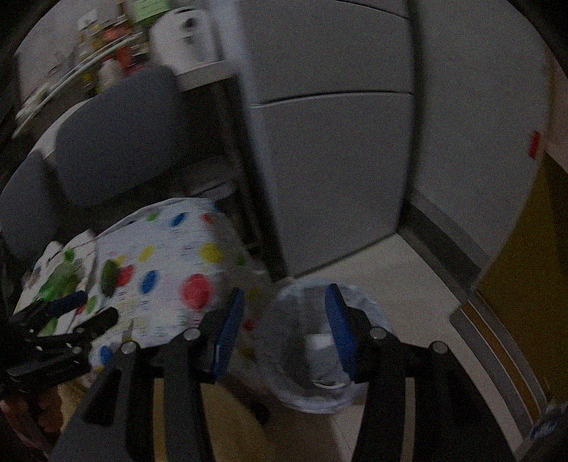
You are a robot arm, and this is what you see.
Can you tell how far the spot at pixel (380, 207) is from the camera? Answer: 74.7 cm
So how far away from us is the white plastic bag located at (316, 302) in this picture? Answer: 48.6 cm
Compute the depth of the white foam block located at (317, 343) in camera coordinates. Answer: 46.8 cm
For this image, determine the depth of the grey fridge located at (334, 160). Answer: 55.4 cm
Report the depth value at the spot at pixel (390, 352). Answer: 6.3 cm
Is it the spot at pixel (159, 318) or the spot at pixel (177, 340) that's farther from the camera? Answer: The spot at pixel (159, 318)
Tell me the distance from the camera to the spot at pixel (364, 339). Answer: 7.4 cm
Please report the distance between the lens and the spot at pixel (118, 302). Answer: 25.9 cm
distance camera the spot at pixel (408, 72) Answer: 42.8 cm
